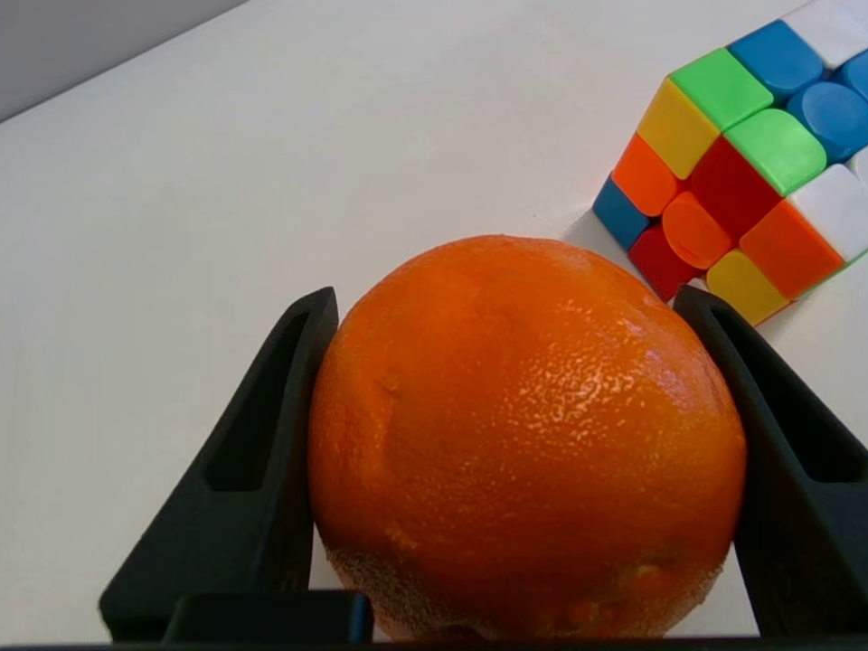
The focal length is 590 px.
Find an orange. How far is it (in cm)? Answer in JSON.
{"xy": [526, 446], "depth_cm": 7.0}
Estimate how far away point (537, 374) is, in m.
0.07
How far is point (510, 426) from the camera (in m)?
0.07
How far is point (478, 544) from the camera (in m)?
0.07
